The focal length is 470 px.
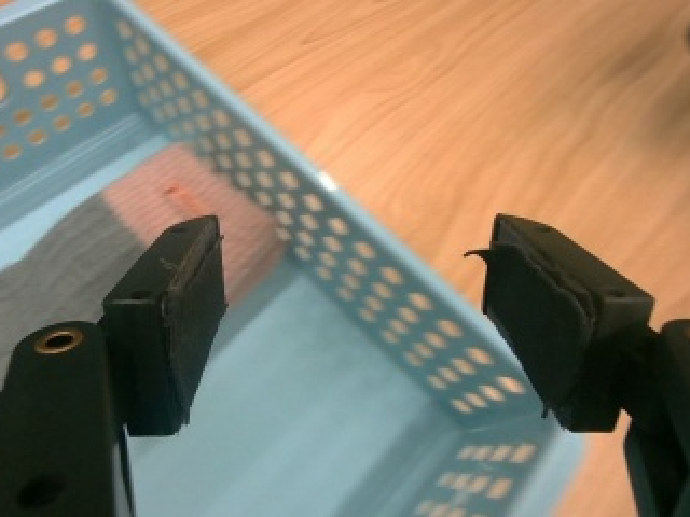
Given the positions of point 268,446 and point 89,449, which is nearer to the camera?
point 89,449

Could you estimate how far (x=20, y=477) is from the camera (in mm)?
47

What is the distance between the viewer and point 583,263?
0.276 ft

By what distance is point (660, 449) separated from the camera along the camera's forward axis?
2.65 inches

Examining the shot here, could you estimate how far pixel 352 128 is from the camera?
308 millimetres

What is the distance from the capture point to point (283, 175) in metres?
0.200

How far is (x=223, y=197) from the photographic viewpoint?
0.226 meters

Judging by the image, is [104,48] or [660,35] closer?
[104,48]

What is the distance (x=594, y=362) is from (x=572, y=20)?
1.314 feet

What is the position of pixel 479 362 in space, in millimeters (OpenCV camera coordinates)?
(52, 40, 182)

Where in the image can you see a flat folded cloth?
(85, 268)

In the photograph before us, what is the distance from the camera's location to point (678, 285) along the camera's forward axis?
288 mm

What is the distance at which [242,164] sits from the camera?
8.76 inches

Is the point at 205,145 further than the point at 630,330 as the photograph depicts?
Yes

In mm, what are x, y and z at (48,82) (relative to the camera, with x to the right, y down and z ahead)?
(-150, -89, 229)

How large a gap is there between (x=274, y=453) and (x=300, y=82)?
235 mm

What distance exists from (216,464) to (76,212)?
134 mm

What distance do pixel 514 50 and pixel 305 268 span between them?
0.248 metres
